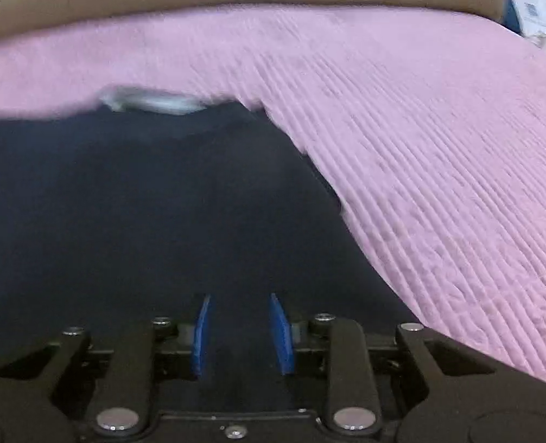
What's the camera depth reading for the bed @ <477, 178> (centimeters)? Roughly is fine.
33 centimetres

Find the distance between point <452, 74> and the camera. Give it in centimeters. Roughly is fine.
51 centimetres

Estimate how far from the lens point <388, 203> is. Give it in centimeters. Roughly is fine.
30 centimetres

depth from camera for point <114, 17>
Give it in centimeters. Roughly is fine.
60 centimetres

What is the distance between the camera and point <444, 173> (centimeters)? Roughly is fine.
34 centimetres

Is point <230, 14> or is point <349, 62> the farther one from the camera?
Point <230, 14>

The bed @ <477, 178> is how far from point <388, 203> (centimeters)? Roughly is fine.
11 centimetres

